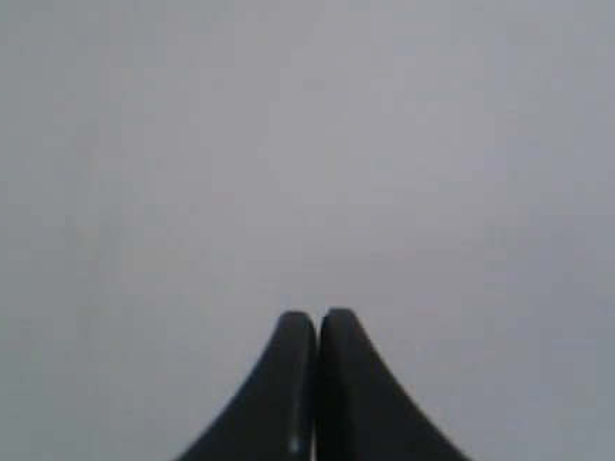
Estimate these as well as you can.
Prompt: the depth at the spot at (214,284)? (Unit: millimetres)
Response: Somewhere near 376 mm.

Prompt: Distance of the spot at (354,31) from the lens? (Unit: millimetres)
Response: 392 mm, roughly.

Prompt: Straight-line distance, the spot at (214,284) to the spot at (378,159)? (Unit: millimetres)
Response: About 112 mm, straight-line.

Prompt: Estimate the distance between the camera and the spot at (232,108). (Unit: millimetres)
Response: I'd estimate 390 mm.

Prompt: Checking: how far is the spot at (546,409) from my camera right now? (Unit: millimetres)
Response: Roughly 356 mm.

